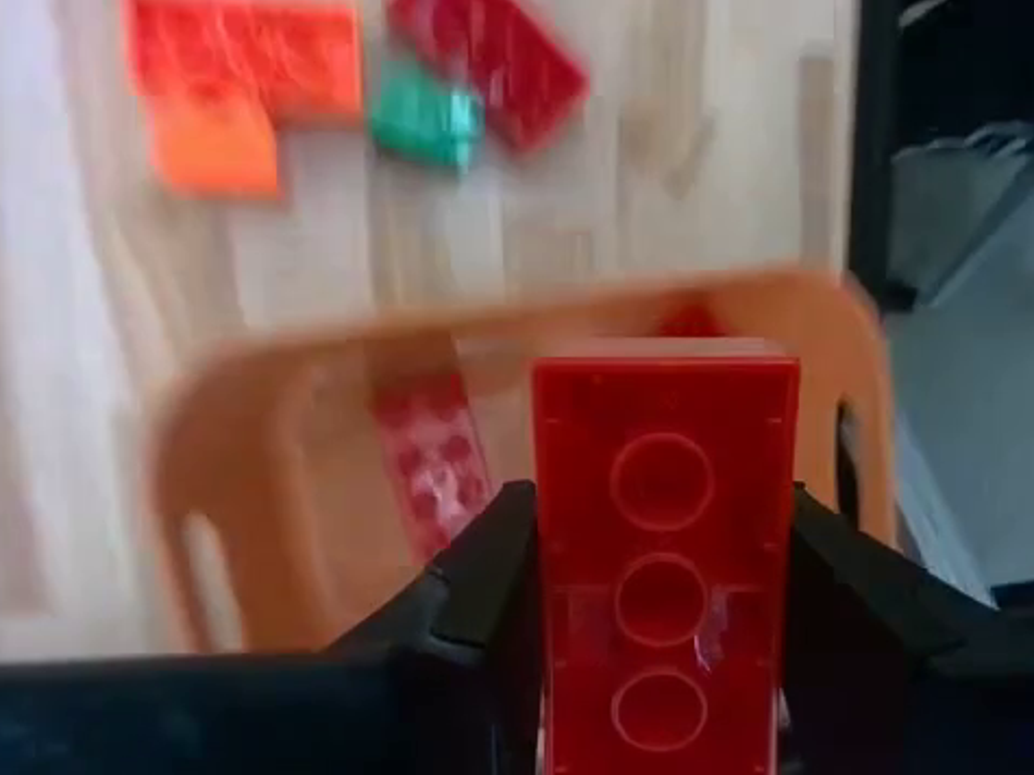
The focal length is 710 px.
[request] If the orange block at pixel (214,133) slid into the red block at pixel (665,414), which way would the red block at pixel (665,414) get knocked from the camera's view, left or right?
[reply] right
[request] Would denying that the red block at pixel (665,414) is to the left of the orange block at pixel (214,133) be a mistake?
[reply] no
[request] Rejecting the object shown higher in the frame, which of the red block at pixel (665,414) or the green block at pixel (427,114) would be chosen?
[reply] the red block
